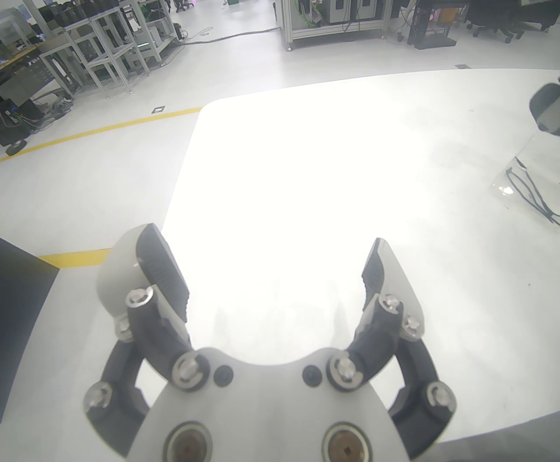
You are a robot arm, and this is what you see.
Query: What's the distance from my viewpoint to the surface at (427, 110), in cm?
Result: around 35.7 centimeters
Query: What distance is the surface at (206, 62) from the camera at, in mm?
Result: around 2691 millimeters
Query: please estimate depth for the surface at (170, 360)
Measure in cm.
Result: around 6.8 centimeters
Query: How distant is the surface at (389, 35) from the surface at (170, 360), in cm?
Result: around 374.6 centimeters
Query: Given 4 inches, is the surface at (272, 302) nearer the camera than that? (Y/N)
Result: N
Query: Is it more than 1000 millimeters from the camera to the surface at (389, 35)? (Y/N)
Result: Y
